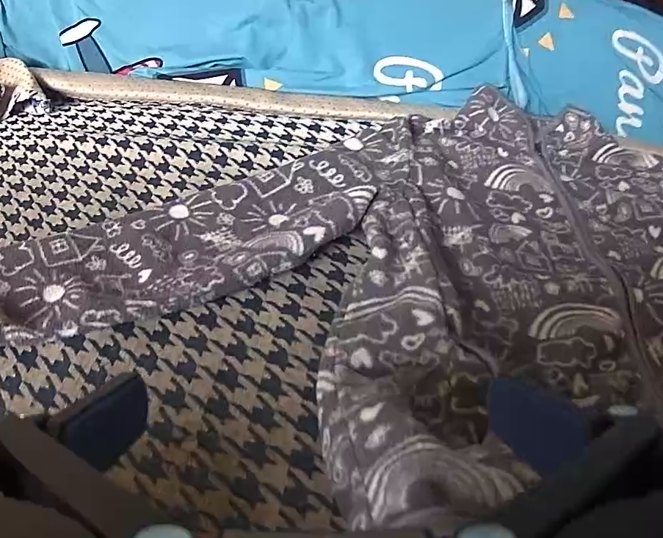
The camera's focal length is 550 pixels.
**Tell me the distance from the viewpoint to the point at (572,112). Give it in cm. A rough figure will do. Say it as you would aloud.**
Fifty-two centimetres.

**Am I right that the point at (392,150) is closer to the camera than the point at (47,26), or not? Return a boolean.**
True

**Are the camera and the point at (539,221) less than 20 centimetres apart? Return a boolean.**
False

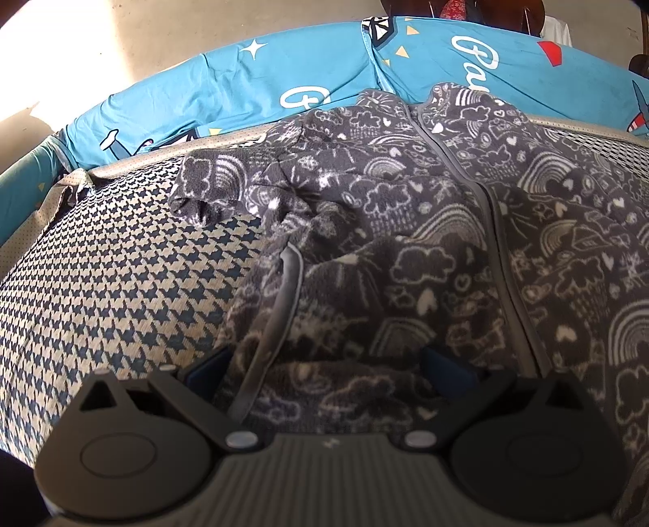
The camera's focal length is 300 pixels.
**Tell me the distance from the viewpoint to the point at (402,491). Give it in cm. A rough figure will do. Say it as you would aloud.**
Four centimetres.

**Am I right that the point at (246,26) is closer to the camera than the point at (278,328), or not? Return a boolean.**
False

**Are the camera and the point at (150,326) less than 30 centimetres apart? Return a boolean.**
True

